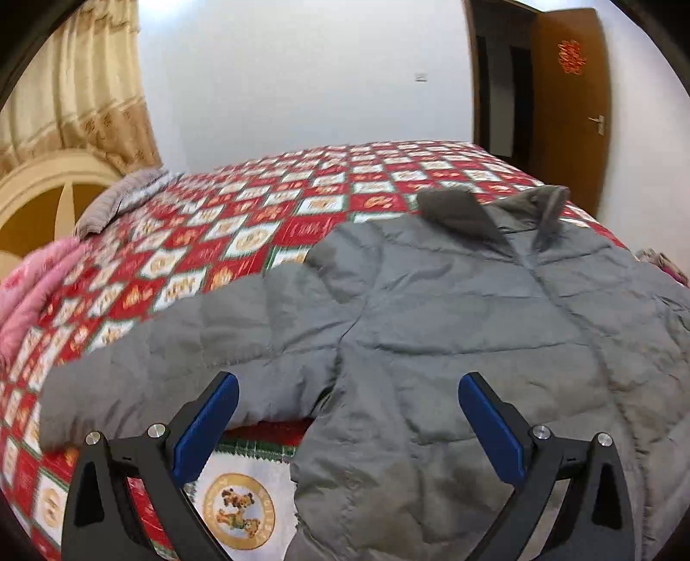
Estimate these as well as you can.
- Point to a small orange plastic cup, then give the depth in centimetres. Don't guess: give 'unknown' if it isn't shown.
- unknown
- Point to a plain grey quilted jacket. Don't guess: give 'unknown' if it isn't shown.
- 453,319
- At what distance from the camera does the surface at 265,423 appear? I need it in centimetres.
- 16.0 centimetres
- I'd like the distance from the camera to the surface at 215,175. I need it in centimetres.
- 87.3 centimetres
